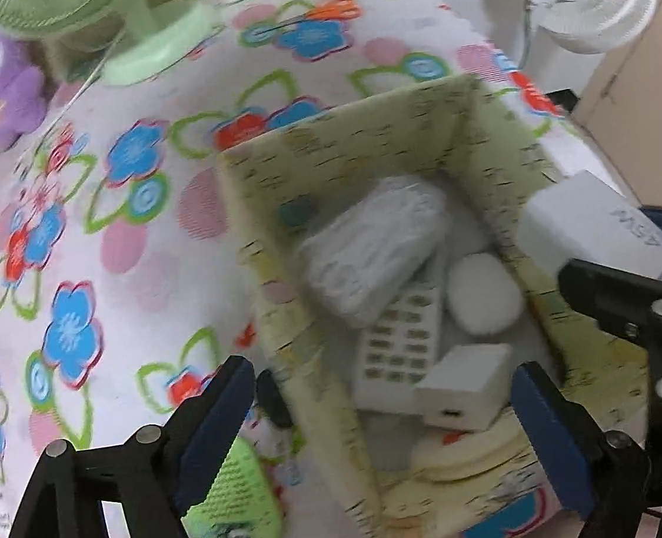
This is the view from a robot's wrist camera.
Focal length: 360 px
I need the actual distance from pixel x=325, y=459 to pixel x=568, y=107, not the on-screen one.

~59.9 inches

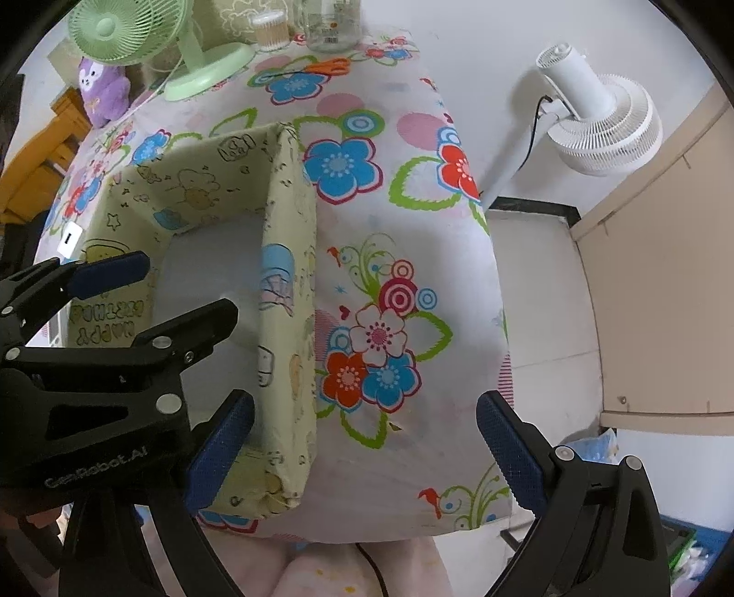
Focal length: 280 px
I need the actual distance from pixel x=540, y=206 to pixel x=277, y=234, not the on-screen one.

~49.5 inches

